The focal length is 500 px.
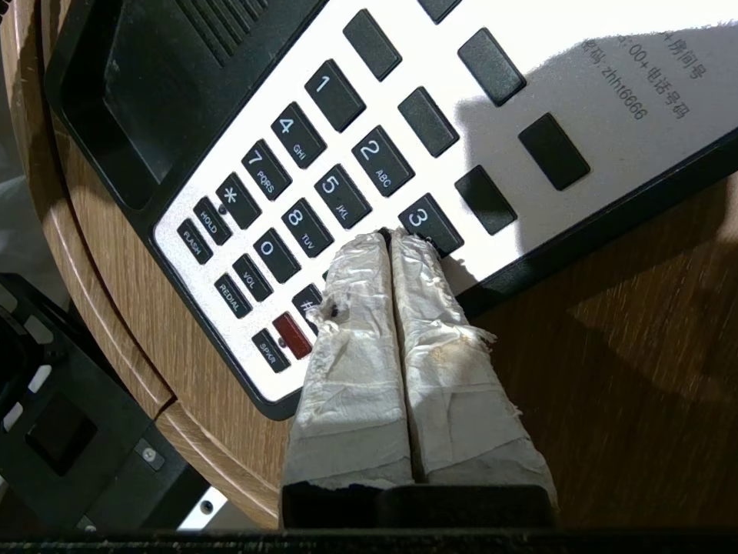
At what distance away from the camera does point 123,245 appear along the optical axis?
0.220 m

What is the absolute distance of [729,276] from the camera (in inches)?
5.20

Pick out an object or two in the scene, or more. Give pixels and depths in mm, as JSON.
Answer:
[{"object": "keypad", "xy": [312, 191], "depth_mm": 132}]

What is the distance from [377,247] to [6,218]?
484 millimetres

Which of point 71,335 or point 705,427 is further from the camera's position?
point 71,335

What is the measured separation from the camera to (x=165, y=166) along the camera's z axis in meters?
0.176

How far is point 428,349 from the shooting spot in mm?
92

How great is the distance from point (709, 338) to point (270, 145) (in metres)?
0.131

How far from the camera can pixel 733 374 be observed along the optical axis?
140mm

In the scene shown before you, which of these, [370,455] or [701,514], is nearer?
[370,455]

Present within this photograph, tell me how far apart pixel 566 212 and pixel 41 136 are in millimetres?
237

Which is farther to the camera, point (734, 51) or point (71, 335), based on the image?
point (71, 335)

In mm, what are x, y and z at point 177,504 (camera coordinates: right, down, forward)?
(-159, 189, 402)

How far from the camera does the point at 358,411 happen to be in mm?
81

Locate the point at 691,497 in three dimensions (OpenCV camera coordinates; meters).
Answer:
(0.098, 0.067, 0.154)

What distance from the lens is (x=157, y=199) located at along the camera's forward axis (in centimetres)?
16.3

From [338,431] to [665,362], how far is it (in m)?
0.113

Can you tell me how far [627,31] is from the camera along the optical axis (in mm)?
89
